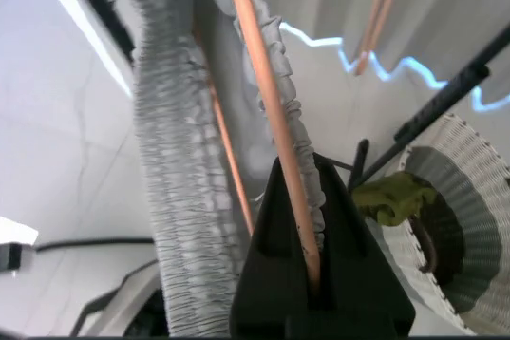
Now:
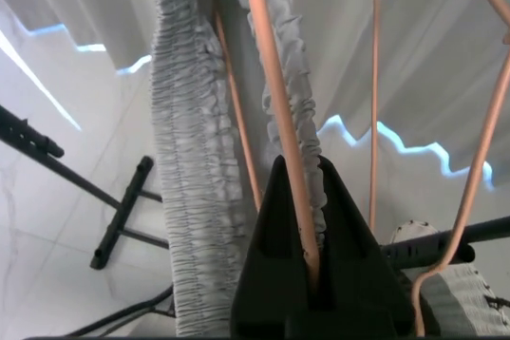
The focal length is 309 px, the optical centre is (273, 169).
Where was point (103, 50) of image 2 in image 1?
out of view
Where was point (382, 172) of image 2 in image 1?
[412, 104]
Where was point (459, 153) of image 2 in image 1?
[490, 86]
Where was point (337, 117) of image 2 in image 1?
[369, 51]
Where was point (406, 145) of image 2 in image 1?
[436, 79]
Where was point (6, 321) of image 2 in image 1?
[81, 212]
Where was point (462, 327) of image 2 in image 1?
[483, 222]
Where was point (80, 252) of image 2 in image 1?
[138, 161]
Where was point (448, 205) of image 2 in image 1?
hidden
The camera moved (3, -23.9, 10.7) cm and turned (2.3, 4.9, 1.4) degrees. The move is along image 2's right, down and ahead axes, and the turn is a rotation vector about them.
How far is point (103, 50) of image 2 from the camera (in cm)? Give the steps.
Same point in image 1: out of view, so can't triangulate
Depth by eye ≈ 125.5 cm
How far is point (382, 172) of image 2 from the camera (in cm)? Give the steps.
Same point in image 1: (412, 104)
Lens distortion: small
With the camera's turn undone = (412, 104) rotated by (-2.3, -4.9, -1.4) degrees = (379, 116)
Disparity in y = 116 - 172 = -56 px
Pixels from centre = 116 - 169 = -53 px
Depth = (focal length × move down - pixels from centre × move ahead) / disparity = (309 × (-23.9) - (-53) × 10.7) / (-56) = (-7385.1 - (-567.1)) / (-56) = -6818 / (-56) = 121.8 cm
